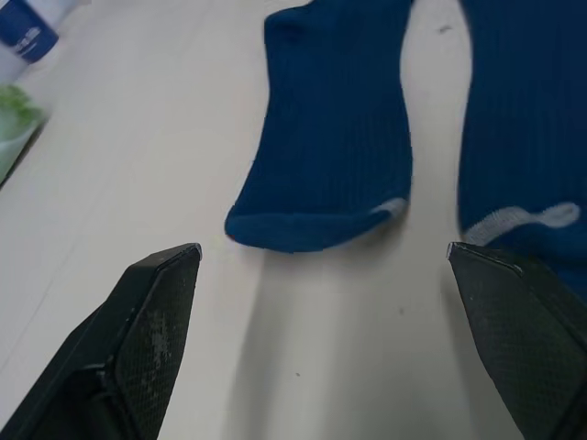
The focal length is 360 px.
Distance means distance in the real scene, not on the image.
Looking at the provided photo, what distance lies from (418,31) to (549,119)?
0.098 m

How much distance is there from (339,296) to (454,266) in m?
0.053

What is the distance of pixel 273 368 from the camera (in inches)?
5.36

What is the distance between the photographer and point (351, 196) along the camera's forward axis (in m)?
0.147

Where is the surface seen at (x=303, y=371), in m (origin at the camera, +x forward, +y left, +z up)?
(0.131, -0.004, -0.055)

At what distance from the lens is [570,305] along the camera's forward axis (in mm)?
61

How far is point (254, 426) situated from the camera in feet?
0.419

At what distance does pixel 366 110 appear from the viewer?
173 mm

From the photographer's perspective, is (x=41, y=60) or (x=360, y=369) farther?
(x=41, y=60)

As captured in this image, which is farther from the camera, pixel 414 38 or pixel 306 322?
pixel 414 38

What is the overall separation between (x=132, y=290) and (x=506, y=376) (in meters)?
0.077

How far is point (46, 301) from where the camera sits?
230 mm

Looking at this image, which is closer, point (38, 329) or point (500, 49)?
point (500, 49)

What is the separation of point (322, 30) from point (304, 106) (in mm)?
67

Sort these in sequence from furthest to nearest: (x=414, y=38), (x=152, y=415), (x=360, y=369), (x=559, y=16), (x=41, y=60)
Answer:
(x=41, y=60), (x=414, y=38), (x=559, y=16), (x=360, y=369), (x=152, y=415)

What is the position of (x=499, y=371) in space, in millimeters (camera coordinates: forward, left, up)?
(77, -44, -32)

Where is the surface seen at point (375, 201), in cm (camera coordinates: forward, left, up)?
(14.2, -3.3, 0.7)

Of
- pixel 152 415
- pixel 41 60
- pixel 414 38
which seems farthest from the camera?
pixel 41 60

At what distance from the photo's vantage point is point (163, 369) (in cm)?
7.3

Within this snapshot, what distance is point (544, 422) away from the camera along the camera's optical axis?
6.3 centimetres

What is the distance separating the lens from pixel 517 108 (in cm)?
13.8

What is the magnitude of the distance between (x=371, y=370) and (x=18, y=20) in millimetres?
621

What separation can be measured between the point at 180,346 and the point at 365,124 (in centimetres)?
12.6
